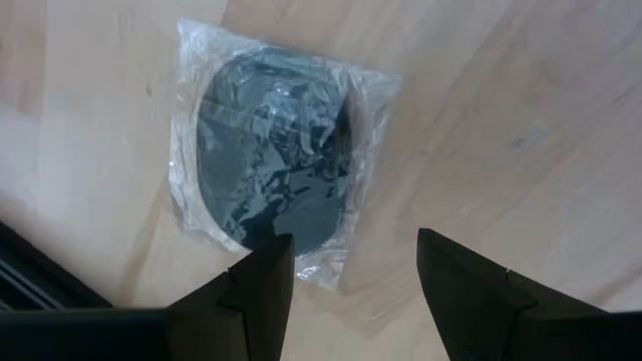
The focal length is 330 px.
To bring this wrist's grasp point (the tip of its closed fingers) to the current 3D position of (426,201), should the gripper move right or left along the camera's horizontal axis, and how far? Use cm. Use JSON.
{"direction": "right", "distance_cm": 3.3}

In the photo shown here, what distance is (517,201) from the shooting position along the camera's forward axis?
0.406ft

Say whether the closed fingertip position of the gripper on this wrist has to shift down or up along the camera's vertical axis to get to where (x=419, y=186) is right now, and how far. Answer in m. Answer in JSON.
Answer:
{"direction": "up", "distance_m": 0.018}

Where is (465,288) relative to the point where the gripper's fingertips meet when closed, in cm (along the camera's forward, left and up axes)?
(-3.4, -2.3, -0.5)

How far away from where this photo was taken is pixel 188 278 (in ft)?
0.689

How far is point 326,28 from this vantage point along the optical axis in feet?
0.399

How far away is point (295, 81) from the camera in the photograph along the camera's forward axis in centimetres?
12.8

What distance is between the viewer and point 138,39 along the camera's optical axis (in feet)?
0.493

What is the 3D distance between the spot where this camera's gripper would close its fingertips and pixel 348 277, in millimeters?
63

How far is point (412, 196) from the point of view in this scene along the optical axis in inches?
5.39

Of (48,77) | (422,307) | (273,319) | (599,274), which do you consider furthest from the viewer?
(48,77)

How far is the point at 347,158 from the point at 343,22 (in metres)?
0.052

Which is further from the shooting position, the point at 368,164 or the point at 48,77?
the point at 48,77

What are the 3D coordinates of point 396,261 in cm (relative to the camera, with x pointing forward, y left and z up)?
(15.3, -3.4, -3.6)

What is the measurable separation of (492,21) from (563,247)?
8.9 cm

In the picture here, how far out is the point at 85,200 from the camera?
0.214 meters

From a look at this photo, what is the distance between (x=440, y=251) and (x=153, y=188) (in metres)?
0.164

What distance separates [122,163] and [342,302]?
0.148m

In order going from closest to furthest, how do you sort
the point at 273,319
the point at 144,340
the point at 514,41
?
the point at 144,340, the point at 273,319, the point at 514,41

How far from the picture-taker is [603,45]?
0.320 ft

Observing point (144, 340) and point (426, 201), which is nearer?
point (144, 340)

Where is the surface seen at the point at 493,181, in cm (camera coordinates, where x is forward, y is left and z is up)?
(12.4, -6.5, 0.1)

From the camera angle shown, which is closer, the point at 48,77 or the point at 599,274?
the point at 599,274

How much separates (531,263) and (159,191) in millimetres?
189

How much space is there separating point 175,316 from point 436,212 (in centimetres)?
11.7

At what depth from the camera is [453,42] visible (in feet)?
0.361

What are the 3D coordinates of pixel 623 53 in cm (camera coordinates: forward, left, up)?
(9.7, -9.0, 3.9)
